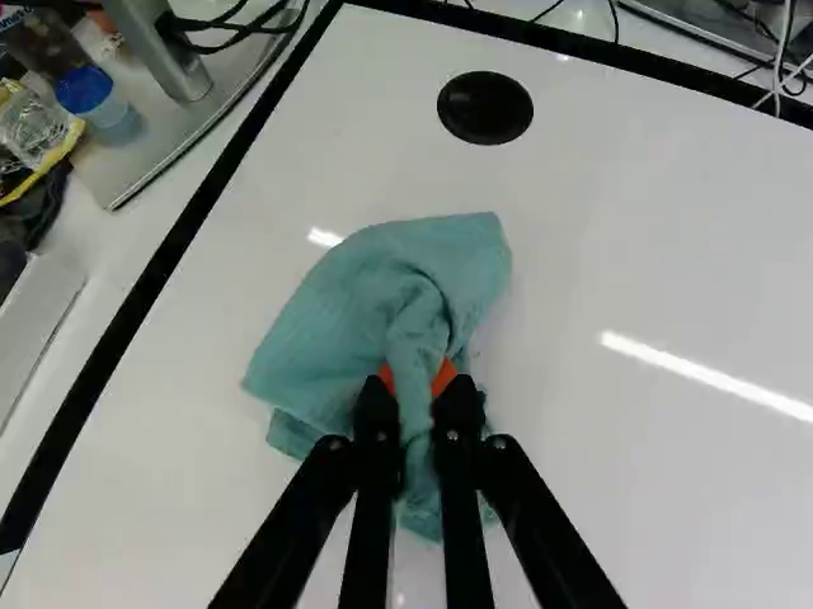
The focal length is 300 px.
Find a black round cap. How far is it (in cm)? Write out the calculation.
Location: (485, 108)
Edge pixels: (437, 108), (532, 108)
Span in pixels = 532 - 437 = 95 px
Actual span ≈ 8.9 cm
Distance = focal length · actual span / span in pixels = 300 · 8.9 / 95 = 28.1 cm
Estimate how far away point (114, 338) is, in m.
0.28
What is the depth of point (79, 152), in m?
0.33
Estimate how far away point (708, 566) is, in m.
0.18
